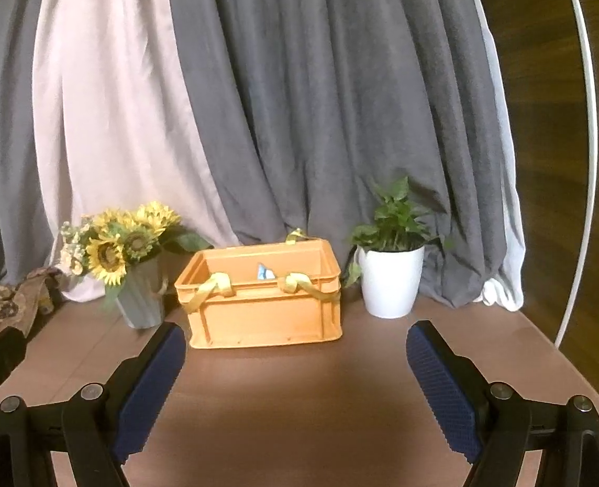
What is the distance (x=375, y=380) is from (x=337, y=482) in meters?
0.193

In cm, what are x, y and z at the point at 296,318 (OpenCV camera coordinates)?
(-0.6, 13.2, 55.7)

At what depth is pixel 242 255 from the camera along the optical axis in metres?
0.683

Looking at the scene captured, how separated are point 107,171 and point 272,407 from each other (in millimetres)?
628

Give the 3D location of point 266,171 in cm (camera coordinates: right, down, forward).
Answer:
(-7.2, -15.7, 69.0)

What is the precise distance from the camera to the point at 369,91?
0.613 meters

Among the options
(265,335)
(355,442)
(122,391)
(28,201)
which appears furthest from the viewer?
(28,201)

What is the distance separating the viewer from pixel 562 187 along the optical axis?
40.5 centimetres

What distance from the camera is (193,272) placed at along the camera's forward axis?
2.015 feet

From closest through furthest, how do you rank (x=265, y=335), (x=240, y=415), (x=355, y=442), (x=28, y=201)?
(x=355, y=442) < (x=240, y=415) < (x=265, y=335) < (x=28, y=201)

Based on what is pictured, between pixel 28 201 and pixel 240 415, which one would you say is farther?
pixel 28 201

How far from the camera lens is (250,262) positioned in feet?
2.259

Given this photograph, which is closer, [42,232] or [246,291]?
[246,291]

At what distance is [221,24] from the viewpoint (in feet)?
1.805

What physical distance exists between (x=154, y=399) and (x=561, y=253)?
60.9 cm

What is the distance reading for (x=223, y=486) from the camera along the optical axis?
299 mm

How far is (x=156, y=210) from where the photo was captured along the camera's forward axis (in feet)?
2.085

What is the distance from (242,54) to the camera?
1.924 feet

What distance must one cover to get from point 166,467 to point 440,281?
0.650 metres

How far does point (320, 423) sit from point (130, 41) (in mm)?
831

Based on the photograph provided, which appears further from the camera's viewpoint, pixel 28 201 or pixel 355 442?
pixel 28 201

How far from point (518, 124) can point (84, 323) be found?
1.079m

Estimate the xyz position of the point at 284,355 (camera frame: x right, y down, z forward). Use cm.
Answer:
(-2.6, 19.8, 54.6)
